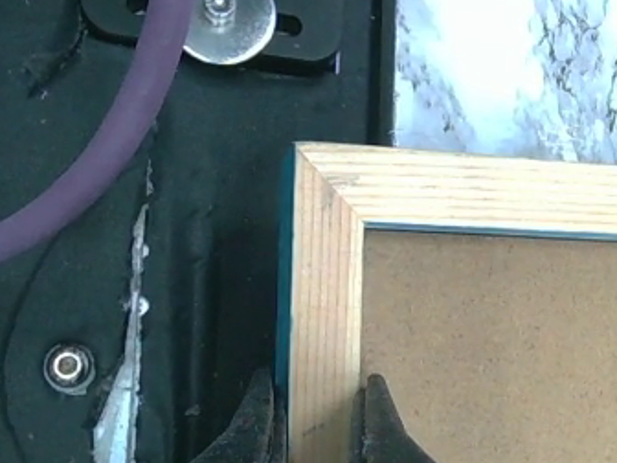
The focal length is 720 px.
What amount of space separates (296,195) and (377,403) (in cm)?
4.6

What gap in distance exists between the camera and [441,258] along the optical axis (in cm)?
16.2

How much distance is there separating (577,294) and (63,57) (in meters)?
0.143

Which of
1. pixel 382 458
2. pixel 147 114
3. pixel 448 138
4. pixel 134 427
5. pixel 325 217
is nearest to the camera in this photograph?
pixel 382 458

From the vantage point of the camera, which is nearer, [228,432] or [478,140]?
[228,432]

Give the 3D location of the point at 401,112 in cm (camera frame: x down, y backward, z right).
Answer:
(-3.4, -21.1, 2.7)

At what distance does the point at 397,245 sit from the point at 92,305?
7.8 cm

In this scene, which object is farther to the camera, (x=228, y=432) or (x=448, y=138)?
(x=448, y=138)

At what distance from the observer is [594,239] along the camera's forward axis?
0.158 m

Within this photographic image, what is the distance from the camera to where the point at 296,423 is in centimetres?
11.0

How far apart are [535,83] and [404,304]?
0.098 metres

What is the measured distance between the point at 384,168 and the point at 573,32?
0.116 metres

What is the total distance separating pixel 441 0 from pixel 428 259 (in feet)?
0.320

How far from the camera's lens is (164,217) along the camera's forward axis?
19.2cm

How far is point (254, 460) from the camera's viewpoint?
0.095 meters

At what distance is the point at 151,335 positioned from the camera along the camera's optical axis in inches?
7.27

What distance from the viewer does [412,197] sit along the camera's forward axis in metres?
0.147

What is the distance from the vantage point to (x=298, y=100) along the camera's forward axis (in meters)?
0.207

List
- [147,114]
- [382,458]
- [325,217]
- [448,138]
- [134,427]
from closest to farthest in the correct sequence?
[382,458] < [147,114] < [325,217] < [134,427] < [448,138]

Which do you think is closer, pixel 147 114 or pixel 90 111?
pixel 147 114

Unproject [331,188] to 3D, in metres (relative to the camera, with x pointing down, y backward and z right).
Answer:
(-0.008, -0.145, 0.005)

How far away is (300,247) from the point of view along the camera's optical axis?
0.141m

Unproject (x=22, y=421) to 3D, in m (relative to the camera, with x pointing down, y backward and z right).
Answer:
(0.046, -0.174, -0.068)
